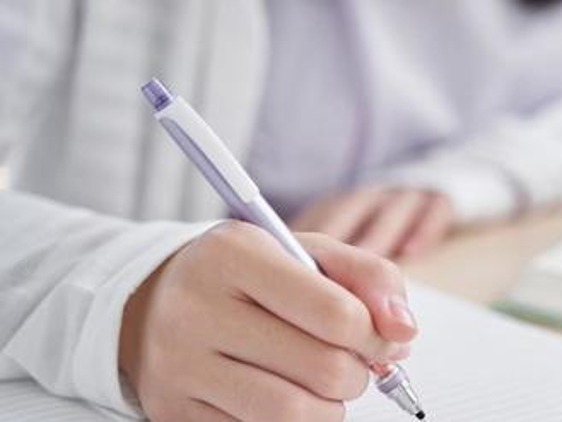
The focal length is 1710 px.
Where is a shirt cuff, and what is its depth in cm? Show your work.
Location: (94, 316)
Endpoints: (48, 390), (158, 222)
Size in pixels = sqrt((158 - 48)**2 + (390 - 222)**2) = 201 px
True size ~ 6.5 cm
Depth = focal length * true size / size in pixels = 1710 * 6.5 / 201 = 55.3 cm
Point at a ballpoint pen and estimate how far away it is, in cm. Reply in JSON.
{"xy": [251, 209], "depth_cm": 51.5}
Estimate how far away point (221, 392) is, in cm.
51.3
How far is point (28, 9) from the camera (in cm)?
71.0
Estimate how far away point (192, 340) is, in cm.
51.8
